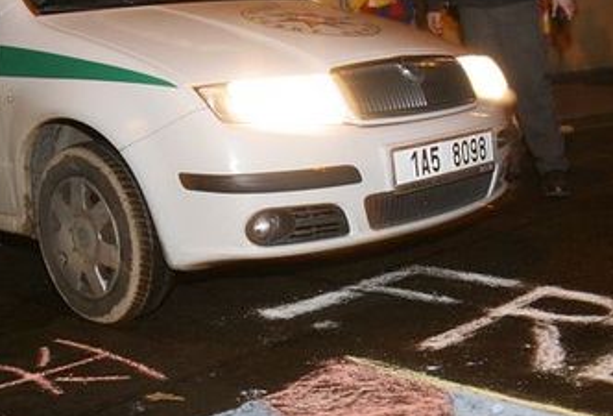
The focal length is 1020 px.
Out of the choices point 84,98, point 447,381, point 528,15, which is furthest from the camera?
point 528,15

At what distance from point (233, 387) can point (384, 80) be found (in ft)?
4.51

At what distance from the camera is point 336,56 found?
3.95 m

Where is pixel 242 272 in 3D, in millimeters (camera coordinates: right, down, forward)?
(-295, 301, 4746)

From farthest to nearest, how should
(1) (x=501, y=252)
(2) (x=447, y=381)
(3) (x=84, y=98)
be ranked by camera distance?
1. (1) (x=501, y=252)
2. (3) (x=84, y=98)
3. (2) (x=447, y=381)

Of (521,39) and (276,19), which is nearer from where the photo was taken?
(276,19)

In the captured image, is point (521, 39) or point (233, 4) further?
point (521, 39)

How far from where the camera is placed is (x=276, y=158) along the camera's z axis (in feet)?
12.1

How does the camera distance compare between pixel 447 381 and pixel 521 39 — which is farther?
pixel 521 39

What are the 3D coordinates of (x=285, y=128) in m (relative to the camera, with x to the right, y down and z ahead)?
(-0.08, -0.28, 3.71)

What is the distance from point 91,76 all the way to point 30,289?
1.33 meters

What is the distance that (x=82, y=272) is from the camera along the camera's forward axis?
162 inches

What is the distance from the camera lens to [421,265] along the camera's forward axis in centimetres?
470

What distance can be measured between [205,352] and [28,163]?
1.22 metres

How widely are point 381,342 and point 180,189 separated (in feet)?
3.00

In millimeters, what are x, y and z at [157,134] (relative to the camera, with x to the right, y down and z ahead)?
(-536, -265, 3744)

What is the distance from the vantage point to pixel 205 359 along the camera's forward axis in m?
3.66

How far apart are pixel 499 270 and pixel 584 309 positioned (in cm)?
67

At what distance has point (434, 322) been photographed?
12.7ft

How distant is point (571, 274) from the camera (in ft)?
14.4

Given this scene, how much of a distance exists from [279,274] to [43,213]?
1111mm

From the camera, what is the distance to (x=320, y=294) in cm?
435

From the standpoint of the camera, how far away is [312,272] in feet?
15.4
